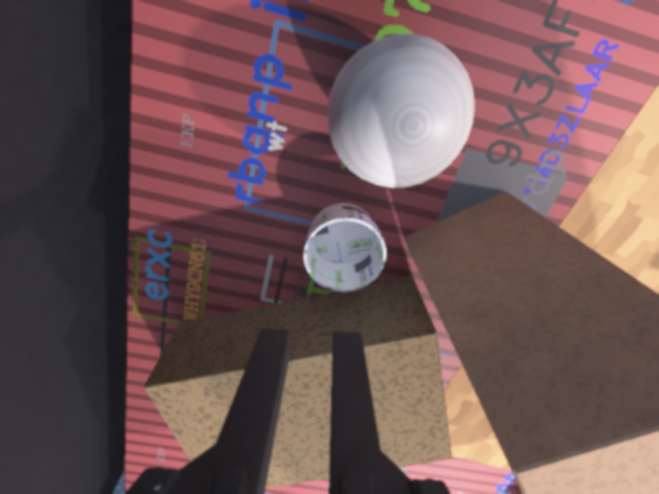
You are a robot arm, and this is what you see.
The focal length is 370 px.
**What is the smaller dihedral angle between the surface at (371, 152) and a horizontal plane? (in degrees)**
36 deg

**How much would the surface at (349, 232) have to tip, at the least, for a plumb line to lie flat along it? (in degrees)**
90 deg

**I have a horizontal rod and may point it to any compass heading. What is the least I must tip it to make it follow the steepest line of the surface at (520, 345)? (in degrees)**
90 deg

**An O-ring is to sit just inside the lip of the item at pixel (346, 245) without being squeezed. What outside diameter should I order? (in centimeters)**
4cm

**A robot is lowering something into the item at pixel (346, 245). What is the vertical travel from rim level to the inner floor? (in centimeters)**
3cm

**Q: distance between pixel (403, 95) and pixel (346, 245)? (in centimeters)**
11cm

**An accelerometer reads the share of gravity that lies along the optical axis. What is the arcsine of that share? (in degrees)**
64 deg

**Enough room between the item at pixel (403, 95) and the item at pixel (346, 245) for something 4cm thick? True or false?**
false

